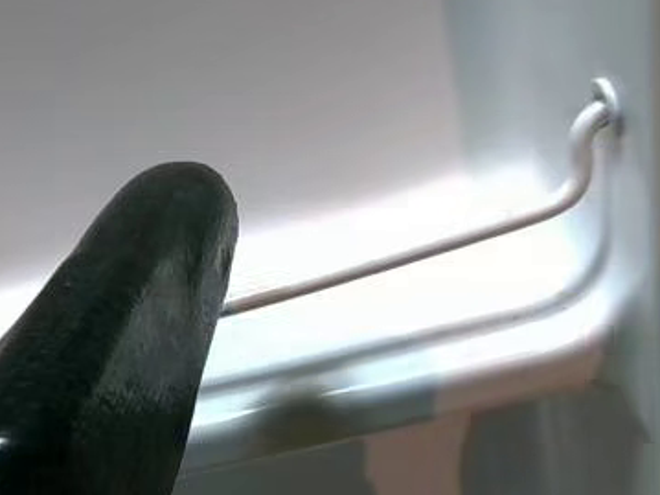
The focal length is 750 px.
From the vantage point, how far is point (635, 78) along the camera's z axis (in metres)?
0.102

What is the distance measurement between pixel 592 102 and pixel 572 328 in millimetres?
37

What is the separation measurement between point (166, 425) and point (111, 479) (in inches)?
0.44

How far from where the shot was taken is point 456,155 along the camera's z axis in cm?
16.9

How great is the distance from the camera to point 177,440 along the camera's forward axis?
3.35 inches

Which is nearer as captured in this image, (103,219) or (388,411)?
(103,219)

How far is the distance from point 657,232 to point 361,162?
0.081 meters

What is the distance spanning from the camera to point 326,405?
0.124m

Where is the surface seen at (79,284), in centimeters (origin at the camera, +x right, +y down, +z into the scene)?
(-2.3, 0.3, 7.3)

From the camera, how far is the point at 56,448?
63 millimetres

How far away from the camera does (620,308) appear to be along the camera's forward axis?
115 millimetres

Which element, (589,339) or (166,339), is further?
(589,339)

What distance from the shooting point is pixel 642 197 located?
4.10 inches

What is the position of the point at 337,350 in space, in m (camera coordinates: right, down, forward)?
(0.002, 0.017, 0.128)

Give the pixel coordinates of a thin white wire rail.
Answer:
(440,249)

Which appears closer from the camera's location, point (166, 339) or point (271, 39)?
point (166, 339)

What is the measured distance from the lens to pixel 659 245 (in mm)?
103

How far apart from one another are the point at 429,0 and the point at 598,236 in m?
0.067
